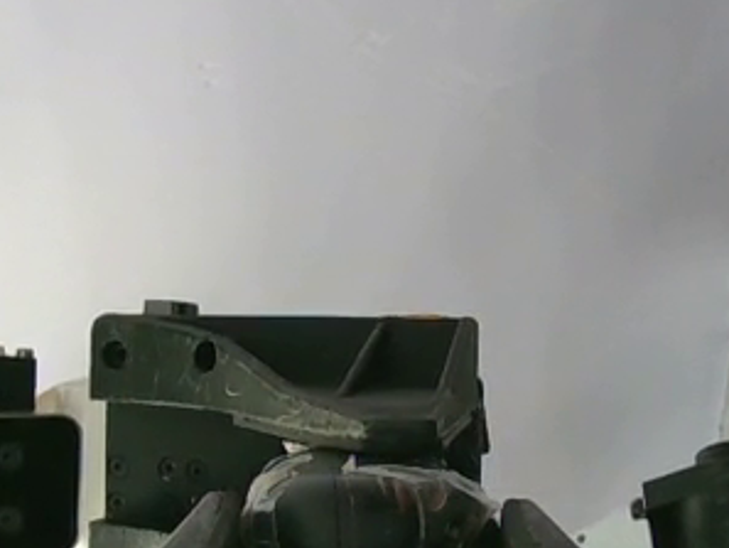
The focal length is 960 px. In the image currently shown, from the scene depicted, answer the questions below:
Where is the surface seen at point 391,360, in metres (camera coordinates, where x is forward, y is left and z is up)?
(0.236, -0.007, -0.021)

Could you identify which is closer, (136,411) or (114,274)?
(136,411)

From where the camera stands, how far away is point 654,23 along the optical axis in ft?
2.23

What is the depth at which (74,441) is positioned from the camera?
0.894ft

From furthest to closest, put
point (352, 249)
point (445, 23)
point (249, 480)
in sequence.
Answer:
point (352, 249), point (445, 23), point (249, 480)

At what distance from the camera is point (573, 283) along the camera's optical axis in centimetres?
75.7

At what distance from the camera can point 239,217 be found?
0.74 m

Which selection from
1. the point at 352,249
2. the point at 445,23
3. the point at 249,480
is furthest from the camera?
the point at 352,249

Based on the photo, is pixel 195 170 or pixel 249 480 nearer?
pixel 249 480

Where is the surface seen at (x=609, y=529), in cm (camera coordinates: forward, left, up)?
(49.4, -13.0, -13.5)

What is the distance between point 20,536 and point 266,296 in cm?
49.9

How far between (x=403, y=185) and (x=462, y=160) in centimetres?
4.7

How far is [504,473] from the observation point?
823mm

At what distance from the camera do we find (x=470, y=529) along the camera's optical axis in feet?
0.44

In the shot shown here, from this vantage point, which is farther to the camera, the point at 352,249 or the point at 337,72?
the point at 352,249

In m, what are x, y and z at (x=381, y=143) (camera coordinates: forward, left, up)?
(0.715, -0.013, 0.093)

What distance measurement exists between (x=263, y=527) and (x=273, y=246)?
2.028ft

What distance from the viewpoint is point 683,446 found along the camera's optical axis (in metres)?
0.81

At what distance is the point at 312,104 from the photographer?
704 millimetres

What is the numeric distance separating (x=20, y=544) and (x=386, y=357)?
0.385 ft

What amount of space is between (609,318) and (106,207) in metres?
0.40

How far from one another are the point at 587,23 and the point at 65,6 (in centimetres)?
35.7

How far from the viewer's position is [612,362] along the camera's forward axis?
0.78 m
